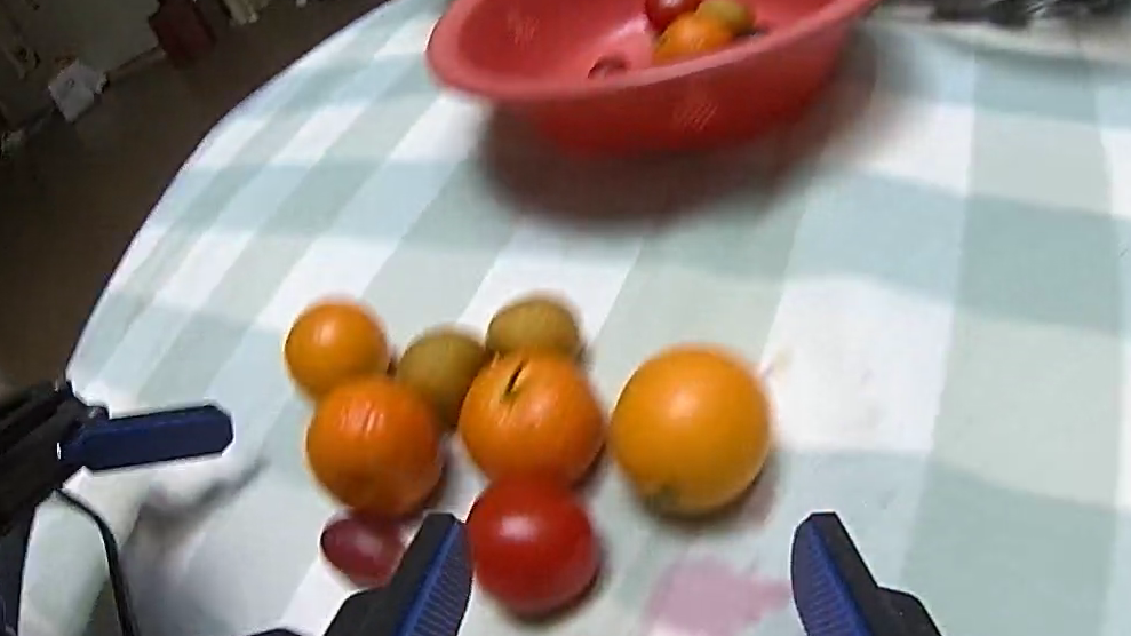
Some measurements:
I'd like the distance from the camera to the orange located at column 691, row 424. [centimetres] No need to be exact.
15 centimetres from the camera.

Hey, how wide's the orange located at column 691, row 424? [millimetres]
Maybe 36 millimetres.

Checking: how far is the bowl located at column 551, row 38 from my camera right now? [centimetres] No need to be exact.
That's 32 centimetres.

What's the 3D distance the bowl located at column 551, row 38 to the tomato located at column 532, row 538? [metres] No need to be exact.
roughly 0.25 metres

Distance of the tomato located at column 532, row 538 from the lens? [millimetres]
Maybe 149 millimetres.

